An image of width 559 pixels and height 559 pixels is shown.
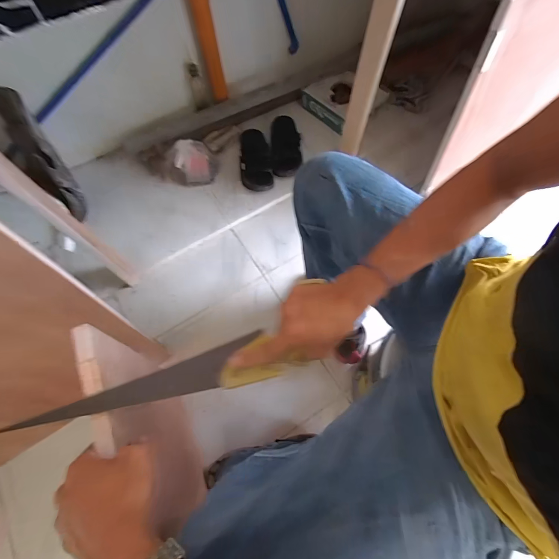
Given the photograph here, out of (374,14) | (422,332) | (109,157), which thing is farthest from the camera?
(109,157)

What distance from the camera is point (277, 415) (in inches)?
29.32

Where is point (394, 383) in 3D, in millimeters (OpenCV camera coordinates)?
(154, 140, 395)

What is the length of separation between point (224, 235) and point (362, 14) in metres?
0.937

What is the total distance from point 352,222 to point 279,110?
78.1 centimetres

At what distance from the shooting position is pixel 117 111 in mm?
934

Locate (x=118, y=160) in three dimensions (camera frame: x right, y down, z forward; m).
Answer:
(-0.544, -0.403, 0.997)

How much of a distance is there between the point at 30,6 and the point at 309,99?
89.1cm

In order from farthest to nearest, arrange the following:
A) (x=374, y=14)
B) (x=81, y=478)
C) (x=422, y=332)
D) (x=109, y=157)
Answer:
(x=109, y=157), (x=374, y=14), (x=422, y=332), (x=81, y=478)

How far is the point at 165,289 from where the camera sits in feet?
2.852

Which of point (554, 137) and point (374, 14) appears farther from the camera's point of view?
point (374, 14)

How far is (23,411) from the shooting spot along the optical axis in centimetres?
59.7

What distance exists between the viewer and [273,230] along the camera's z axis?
919mm

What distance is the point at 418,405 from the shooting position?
36.0cm

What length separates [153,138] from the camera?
946 mm

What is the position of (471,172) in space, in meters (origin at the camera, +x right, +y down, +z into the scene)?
(0.234, -0.130, 0.357)

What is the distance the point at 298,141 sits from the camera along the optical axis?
0.954 meters

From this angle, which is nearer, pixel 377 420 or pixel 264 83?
pixel 377 420

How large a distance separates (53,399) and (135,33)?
89.6 centimetres

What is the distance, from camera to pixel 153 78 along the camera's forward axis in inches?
34.73

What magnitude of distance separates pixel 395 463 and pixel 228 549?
0.594 feet

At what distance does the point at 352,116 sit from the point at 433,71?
43.2 centimetres

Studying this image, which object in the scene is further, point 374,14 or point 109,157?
point 109,157
